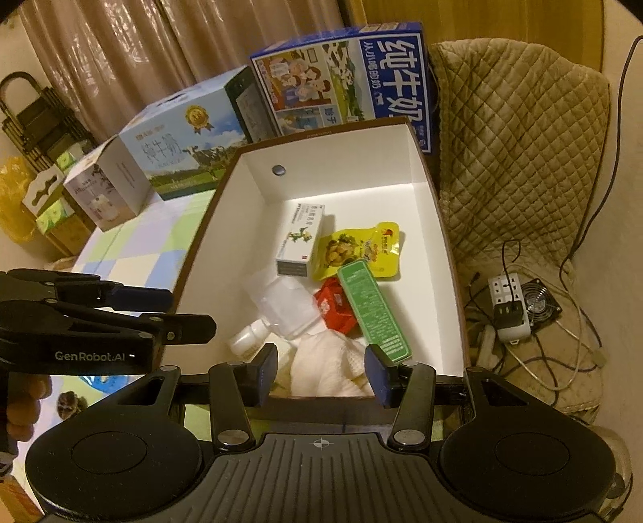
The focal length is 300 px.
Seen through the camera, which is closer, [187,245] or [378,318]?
[378,318]

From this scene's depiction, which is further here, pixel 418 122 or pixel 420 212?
pixel 418 122

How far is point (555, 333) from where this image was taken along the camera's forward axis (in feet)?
1.724

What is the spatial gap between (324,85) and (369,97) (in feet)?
0.246

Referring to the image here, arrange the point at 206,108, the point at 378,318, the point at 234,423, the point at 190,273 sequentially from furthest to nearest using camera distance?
the point at 206,108, the point at 190,273, the point at 378,318, the point at 234,423

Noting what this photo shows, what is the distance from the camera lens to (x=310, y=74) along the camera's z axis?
40.0 centimetres

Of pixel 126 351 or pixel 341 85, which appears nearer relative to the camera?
pixel 126 351

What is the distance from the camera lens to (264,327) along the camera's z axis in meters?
0.333

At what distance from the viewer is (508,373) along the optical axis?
1.681 feet

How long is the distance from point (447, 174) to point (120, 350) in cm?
57.6

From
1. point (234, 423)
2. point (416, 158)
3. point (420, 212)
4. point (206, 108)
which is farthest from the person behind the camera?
point (206, 108)

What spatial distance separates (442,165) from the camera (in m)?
0.506

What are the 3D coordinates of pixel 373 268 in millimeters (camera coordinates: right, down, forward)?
(63, -12, 355)

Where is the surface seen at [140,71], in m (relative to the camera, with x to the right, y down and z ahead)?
(-0.962, -1.099, 1.094)

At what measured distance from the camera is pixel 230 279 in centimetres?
35.8

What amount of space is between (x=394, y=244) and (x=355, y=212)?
9.3cm

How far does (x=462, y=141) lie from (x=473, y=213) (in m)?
0.173

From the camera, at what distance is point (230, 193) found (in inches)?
14.64

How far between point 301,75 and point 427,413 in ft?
1.637

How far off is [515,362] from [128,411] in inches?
26.15

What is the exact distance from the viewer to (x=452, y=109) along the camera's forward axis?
426 millimetres

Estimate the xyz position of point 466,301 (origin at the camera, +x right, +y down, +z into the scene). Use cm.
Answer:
(33.6, 5.3, 64.1)

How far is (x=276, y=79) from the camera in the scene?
42.3cm
